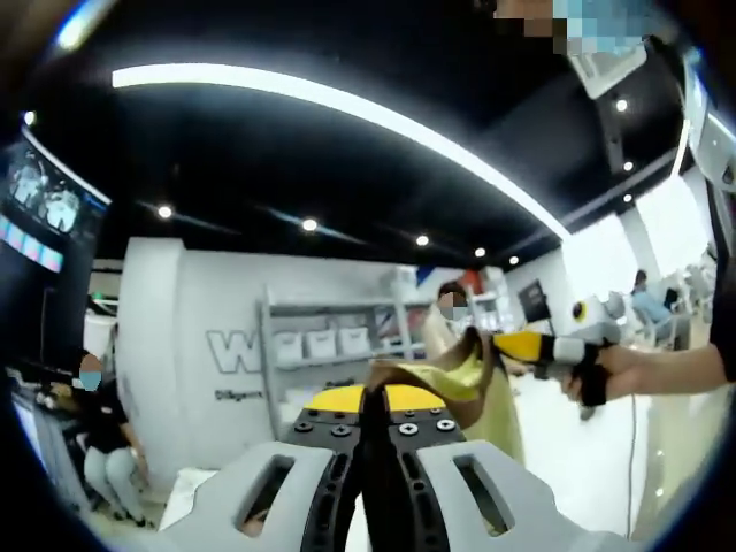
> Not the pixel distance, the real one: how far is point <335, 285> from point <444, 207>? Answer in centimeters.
About 193.8 cm
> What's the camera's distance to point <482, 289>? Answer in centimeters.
About 483.0 cm
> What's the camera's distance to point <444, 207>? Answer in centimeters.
About 341.6 cm
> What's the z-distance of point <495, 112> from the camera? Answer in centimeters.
About 194.9 cm
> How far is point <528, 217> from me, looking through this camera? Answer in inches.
About 154.7 in
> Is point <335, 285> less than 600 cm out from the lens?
Yes
